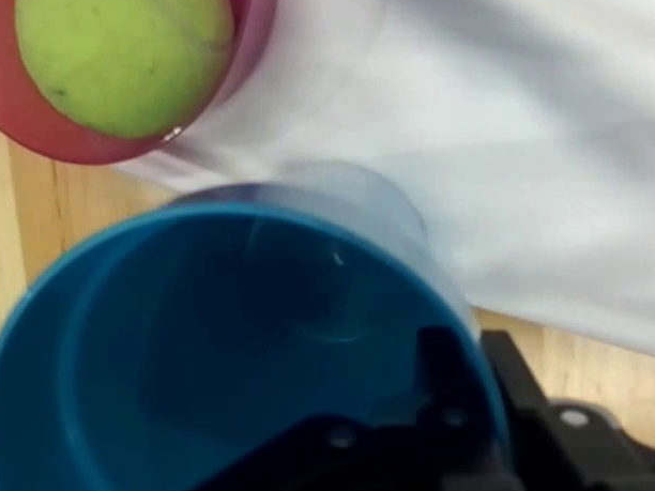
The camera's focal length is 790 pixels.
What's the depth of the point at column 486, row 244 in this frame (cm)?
Approximately 25.7 cm.
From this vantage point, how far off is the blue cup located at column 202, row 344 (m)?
Approximately 0.214 m.
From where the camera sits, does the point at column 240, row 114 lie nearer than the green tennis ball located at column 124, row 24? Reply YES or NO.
NO.
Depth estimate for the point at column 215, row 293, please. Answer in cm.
Approximately 22.0 cm.
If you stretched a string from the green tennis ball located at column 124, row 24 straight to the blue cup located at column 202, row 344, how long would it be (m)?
Approximately 0.087 m.
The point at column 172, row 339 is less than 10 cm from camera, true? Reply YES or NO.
NO.
